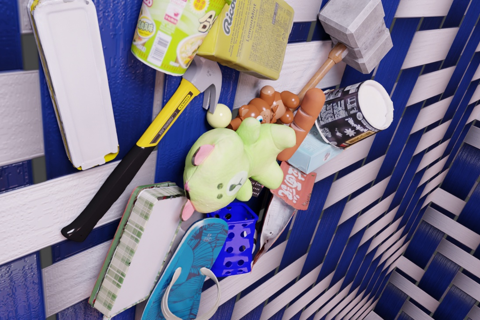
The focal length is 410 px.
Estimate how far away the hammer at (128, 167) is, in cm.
57.7
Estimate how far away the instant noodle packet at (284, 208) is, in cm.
89.8
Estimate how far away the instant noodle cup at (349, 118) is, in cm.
84.9
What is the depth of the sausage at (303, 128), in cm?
76.7
